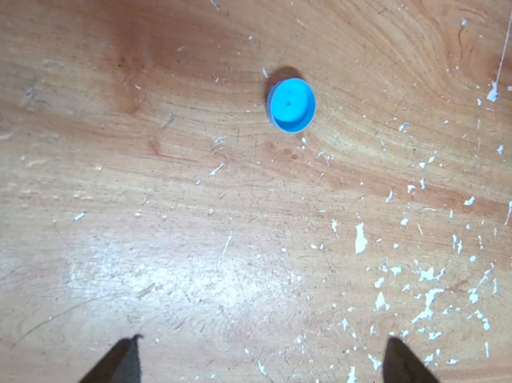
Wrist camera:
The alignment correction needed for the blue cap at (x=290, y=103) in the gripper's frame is 1.8 centimetres right and 3.3 centimetres up.
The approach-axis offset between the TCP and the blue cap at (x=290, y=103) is 11.3 centimetres.
